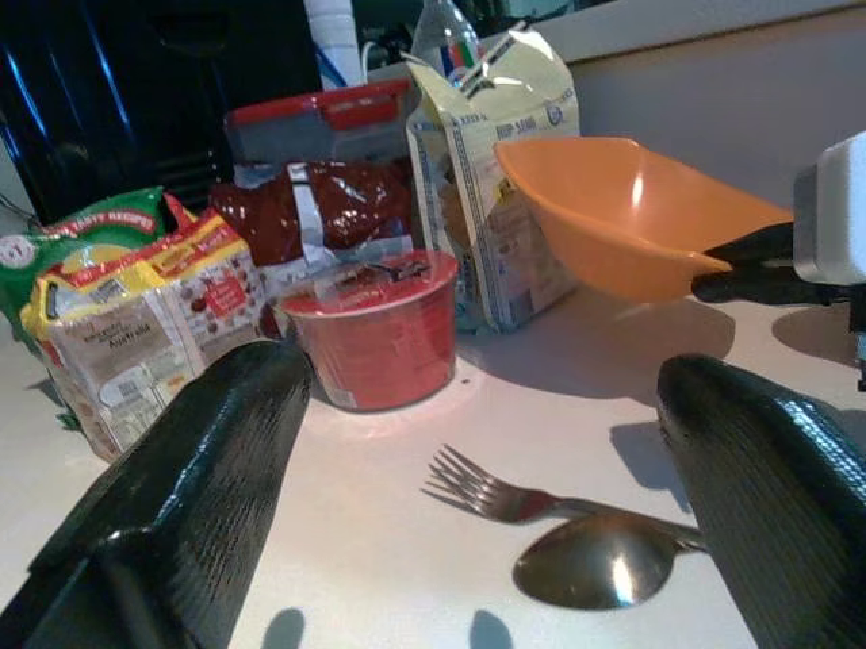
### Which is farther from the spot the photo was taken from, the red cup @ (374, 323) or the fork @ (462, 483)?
Looks like the red cup.

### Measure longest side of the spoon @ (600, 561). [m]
0.063 meters.

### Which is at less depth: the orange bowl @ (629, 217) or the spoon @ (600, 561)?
The spoon is closest.

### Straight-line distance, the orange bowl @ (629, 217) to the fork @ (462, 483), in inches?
~8.9 inches

